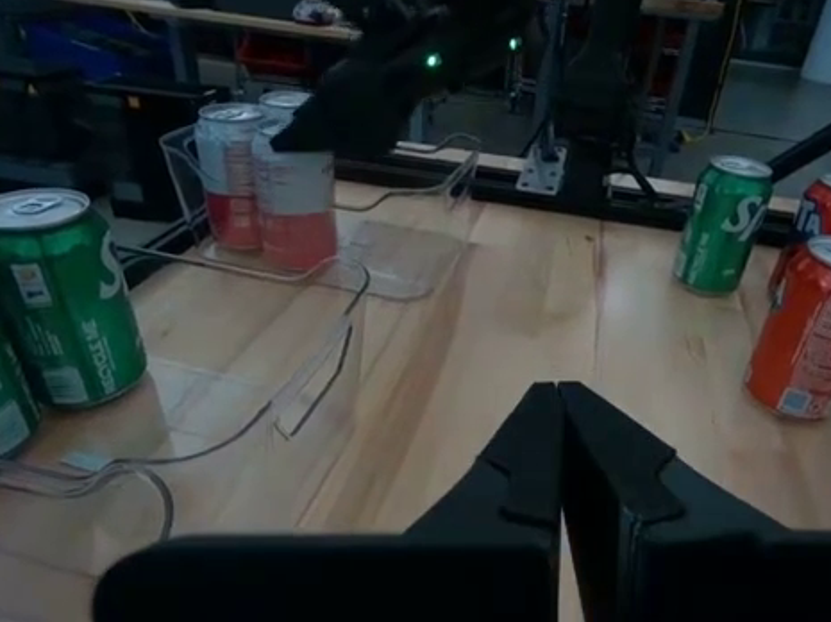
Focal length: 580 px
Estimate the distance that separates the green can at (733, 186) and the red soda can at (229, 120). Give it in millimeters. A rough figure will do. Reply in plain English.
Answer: Around 440 mm, point to point.
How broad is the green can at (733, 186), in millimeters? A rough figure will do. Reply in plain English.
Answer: Roughly 59 mm.
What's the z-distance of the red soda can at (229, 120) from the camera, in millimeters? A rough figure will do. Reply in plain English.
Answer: Roughly 492 mm.
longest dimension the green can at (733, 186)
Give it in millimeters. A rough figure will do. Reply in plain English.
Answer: It comes to about 130 mm.
